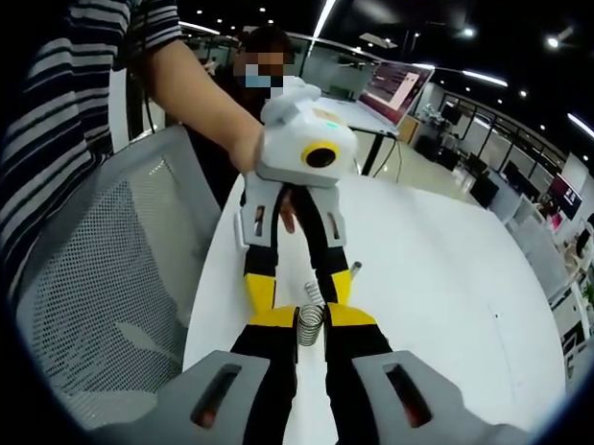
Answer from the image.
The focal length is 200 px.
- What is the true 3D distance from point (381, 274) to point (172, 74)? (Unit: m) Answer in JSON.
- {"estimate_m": 0.431}
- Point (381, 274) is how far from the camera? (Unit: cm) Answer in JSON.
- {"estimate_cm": 31.3}
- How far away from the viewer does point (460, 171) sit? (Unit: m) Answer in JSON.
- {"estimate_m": 3.754}
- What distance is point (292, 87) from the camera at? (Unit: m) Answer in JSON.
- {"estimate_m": 0.134}
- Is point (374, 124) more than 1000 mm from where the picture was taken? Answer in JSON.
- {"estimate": false}
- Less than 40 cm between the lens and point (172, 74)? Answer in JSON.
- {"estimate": true}
